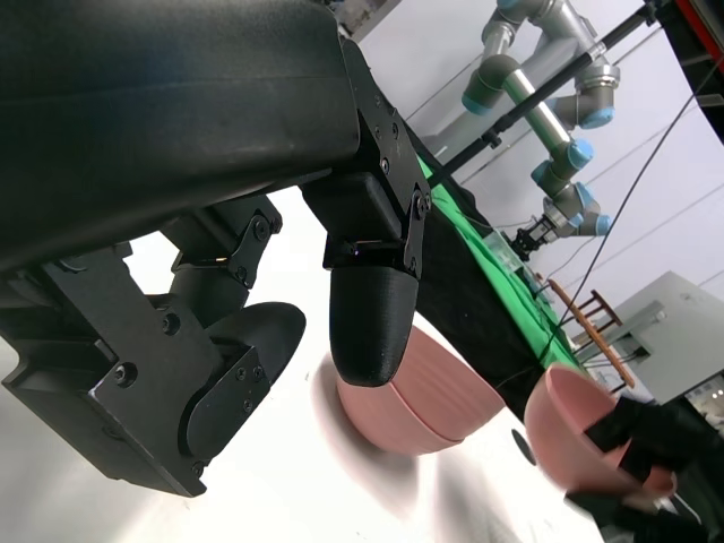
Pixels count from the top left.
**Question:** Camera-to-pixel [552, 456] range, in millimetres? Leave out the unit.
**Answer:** 328

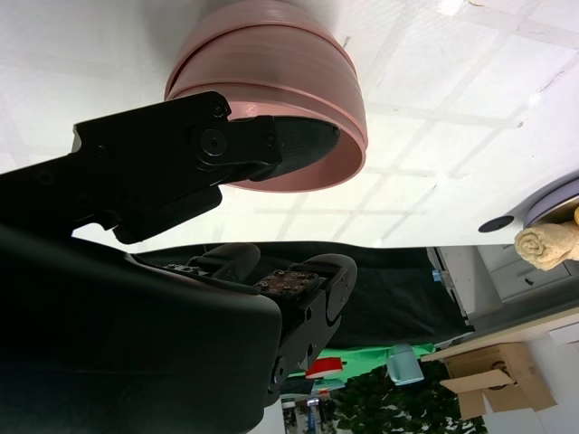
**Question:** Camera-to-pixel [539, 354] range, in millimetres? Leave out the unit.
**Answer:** 1746

